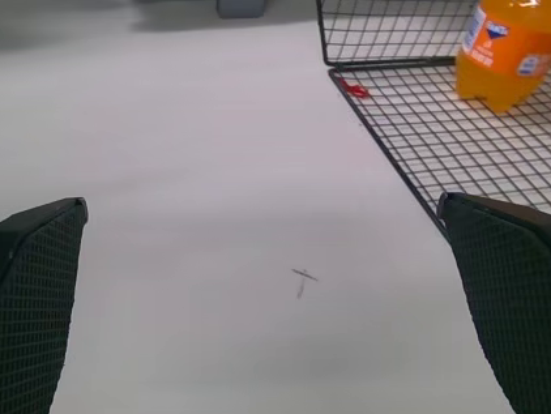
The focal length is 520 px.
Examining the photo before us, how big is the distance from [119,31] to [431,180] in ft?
0.887

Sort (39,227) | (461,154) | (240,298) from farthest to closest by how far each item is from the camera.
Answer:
1. (461,154)
2. (240,298)
3. (39,227)

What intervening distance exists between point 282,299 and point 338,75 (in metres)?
0.221

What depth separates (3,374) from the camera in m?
0.062

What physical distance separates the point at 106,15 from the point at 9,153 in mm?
194

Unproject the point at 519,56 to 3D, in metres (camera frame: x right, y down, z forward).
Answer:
(0.161, -0.100, 0.358)

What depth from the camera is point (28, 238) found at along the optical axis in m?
0.070

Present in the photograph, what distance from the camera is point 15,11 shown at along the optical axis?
0.418 metres

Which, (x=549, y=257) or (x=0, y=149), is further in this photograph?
(x=0, y=149)

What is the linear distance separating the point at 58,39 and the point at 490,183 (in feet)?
1.087

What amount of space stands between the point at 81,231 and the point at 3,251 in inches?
1.01

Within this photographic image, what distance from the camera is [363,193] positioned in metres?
0.310

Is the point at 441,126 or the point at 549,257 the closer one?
the point at 549,257

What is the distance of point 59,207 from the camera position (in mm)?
84

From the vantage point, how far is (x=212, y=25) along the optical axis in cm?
43.7

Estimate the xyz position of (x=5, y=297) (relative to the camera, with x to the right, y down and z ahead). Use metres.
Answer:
(-0.034, 0.012, 0.063)

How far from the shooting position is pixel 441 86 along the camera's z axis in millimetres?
414

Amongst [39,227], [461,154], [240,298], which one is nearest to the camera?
[39,227]

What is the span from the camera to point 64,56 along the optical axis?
374 mm

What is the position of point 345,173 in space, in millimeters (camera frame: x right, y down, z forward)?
(42, -21, 321)

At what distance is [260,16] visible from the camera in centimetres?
45.9

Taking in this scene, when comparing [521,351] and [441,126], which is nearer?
[521,351]
